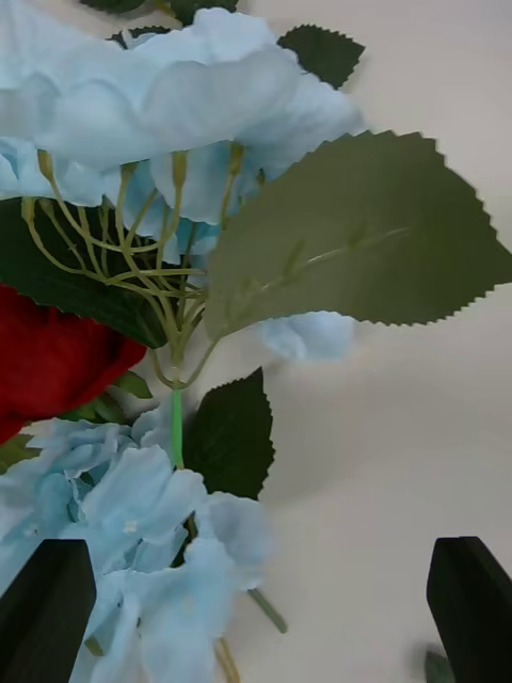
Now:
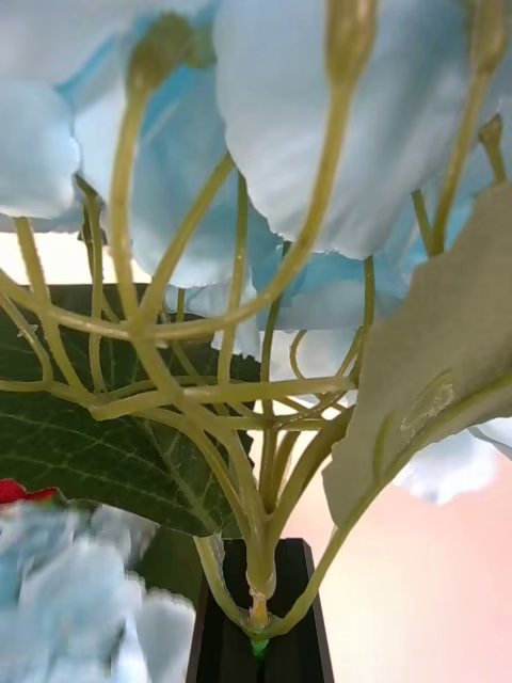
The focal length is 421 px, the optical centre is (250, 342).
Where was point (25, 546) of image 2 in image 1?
[69, 461]
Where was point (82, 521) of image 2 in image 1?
[122, 433]
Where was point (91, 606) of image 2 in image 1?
[154, 502]
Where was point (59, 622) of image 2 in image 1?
[125, 519]
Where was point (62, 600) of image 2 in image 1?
[125, 498]
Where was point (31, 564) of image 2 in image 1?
[80, 475]
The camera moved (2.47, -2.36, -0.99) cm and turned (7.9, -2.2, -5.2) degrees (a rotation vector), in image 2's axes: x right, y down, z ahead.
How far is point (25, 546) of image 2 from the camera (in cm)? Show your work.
In image 1: (69, 461)
Lens distortion: small
Corrected for the turn = (69, 461) rotated by (-7.9, 2.2, 5.2) degrees = (67, 507)
Shift in x = 67 - 25 = 42 px
Pixels from centre = 67 - 250 = -183 px
Depth = (focal length * move right - pixels from centre * move ahead) / shift = (421 * 2.47 - (-183) * (-0.99)) / 42 = (1039.87 - 181.17) / 42 = 858.7 / 42 = 20.4 cm
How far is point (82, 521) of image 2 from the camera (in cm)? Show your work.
In image 1: (122, 433)
Lens distortion: small
Corrected for the turn = (122, 433) rotated by (-7.9, 2.2, 5.2) degrees = (124, 483)
Shift in x = 124 - 82 = 42 px
Pixels from centre = 124 - 250 = -126 px
Depth = (focal length * move right - pixels from centre * move ahead) / shift = (421 * 2.47 - (-126) * (-0.99)) / 42 = (1039.87 - 124.74) / 42 = 915.13 / 42 = 21.8 cm
